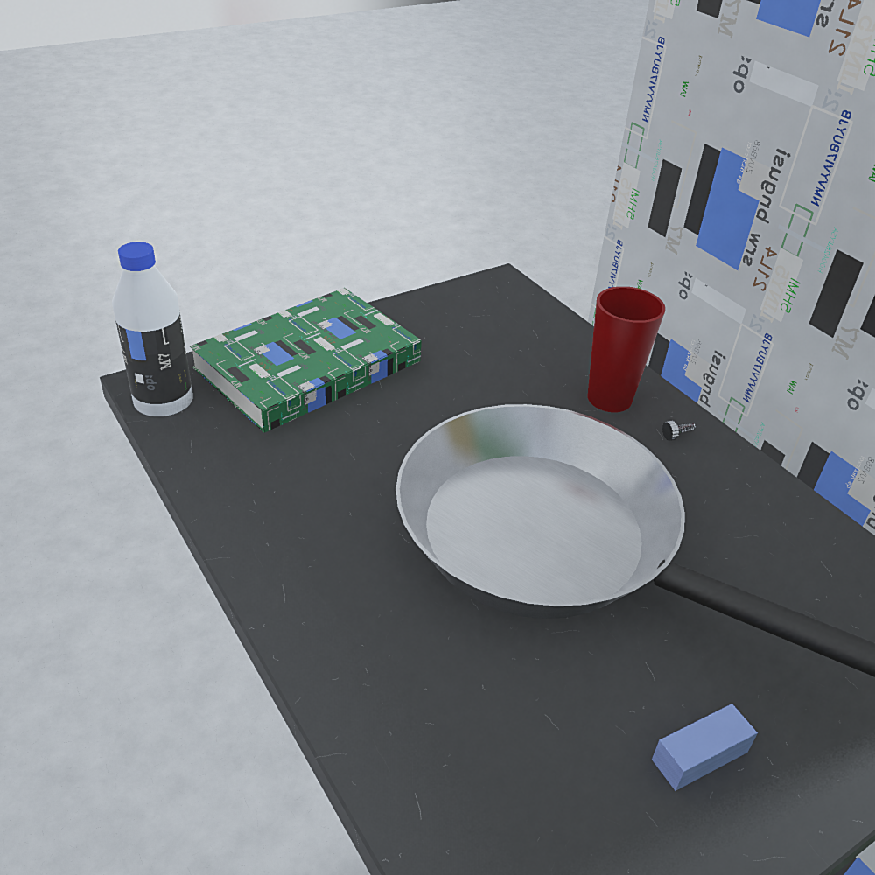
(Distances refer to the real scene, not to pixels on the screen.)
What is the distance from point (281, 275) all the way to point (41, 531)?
3.900ft

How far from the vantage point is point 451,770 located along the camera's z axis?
58.6cm

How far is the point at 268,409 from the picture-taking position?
829mm

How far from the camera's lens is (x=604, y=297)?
858mm

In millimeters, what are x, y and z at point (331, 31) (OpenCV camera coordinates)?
(-582, -2226, 4802)

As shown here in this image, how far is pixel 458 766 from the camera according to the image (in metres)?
0.588

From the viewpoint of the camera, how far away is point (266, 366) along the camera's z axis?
880mm

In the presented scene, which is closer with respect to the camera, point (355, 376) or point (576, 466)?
point (576, 466)

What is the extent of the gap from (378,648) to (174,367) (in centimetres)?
34.8

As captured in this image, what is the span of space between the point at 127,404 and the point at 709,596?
22.46 inches

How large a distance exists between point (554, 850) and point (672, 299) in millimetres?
773

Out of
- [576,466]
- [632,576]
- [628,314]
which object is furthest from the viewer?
[628,314]

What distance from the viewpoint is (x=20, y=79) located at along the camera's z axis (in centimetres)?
397.9

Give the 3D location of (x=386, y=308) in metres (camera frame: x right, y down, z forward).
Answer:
(-0.060, -0.151, 1.026)

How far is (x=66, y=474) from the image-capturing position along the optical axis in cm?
202.1

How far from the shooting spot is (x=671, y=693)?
0.641m

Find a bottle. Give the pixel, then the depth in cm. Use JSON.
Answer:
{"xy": [150, 334], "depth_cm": 79.4}

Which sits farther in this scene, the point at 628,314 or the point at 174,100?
the point at 174,100

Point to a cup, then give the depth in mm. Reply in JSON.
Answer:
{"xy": [621, 345], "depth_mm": 836}
